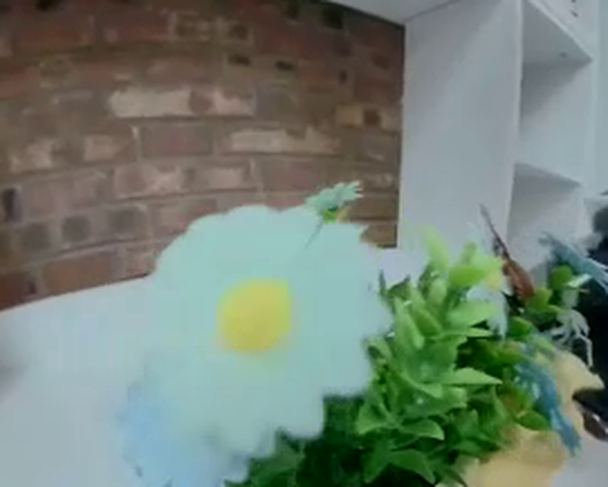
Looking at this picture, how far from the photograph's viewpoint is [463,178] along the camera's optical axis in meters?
0.509

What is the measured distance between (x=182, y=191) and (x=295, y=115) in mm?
231

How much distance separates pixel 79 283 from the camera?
0.495 meters

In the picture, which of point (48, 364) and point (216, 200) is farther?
point (216, 200)

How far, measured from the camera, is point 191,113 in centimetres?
55.0

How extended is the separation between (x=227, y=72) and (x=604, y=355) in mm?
614

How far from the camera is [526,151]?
2.170 ft

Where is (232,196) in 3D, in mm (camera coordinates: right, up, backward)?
(-118, 80, -592)

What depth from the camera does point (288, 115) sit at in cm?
61.9

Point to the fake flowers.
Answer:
(250, 319)

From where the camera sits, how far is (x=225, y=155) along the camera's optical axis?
0.581 metres

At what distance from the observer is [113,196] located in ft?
1.677

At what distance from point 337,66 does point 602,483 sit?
722mm

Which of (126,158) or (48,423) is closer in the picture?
(48,423)

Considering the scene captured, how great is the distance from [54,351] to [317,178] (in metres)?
0.505

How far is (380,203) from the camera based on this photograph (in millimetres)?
724

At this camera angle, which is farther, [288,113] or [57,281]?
[288,113]

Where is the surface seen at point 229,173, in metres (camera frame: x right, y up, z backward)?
(-0.121, 0.116, -0.587)
